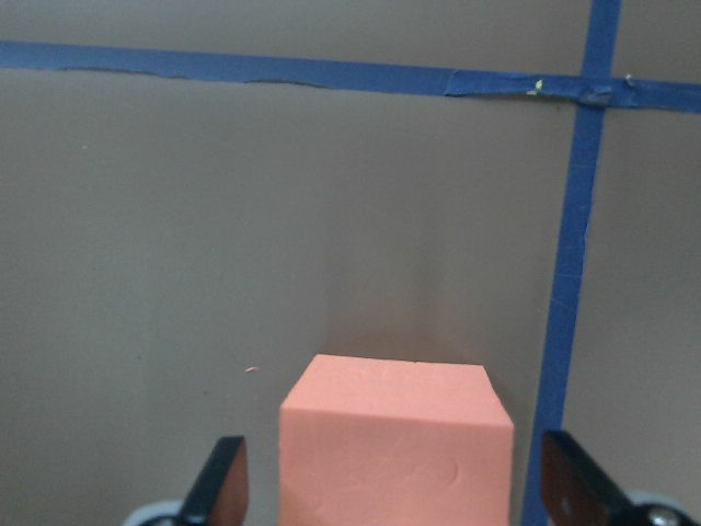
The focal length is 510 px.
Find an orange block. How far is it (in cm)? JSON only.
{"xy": [390, 443], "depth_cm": 12.9}
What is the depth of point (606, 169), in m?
0.18
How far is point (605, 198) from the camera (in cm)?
17.9
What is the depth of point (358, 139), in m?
0.18
